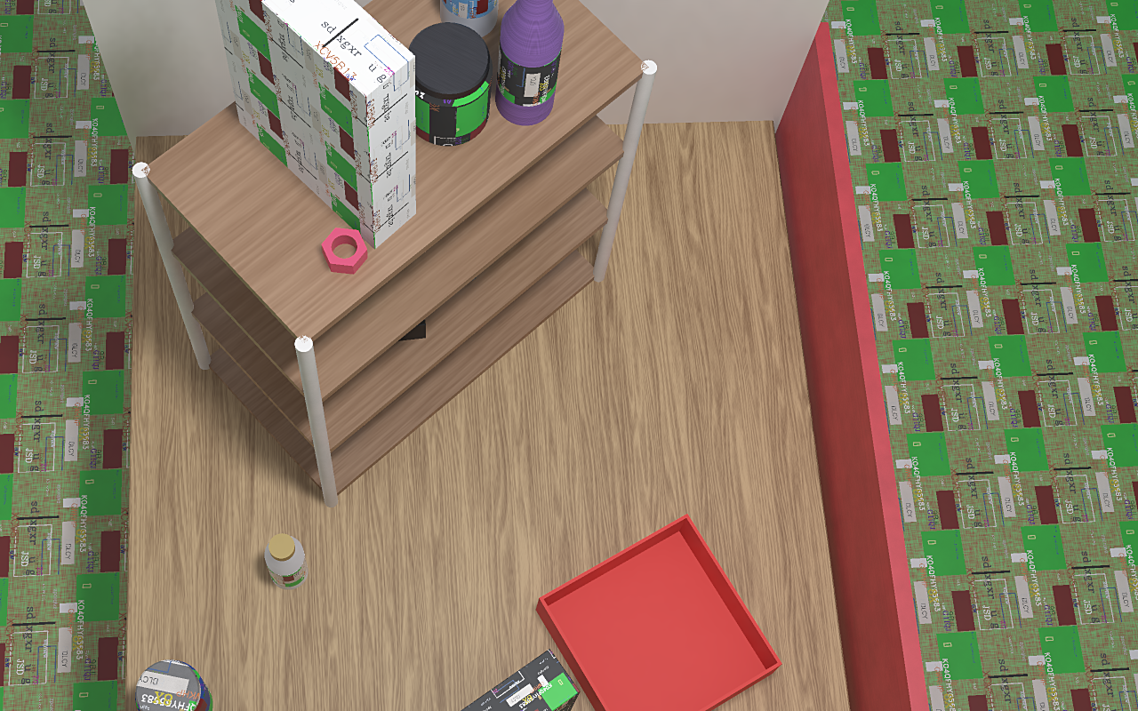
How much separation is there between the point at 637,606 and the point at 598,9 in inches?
29.04

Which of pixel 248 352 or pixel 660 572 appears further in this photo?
pixel 660 572

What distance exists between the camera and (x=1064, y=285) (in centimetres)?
303.3

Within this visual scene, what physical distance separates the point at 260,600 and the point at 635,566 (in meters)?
0.464

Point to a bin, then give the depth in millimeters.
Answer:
(658, 627), 2101 millimeters

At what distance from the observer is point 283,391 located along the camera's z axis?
6.486 feet

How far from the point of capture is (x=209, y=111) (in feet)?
7.347

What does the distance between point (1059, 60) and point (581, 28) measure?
170.7cm

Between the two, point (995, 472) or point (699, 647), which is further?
point (995, 472)

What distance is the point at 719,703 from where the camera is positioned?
2038 mm

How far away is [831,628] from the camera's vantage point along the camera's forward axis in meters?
2.122

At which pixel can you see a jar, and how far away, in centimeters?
(451,83), 161.9 centimeters

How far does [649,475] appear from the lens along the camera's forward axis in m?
2.175

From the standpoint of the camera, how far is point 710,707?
200.9cm

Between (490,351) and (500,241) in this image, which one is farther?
(490,351)

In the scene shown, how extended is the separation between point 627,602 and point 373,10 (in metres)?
0.799

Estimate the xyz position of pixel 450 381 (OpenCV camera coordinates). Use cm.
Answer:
(-15.3, 3.4, 218.5)

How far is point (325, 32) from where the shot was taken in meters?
1.405

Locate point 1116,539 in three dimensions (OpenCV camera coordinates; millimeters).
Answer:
(924, 312, 2869)
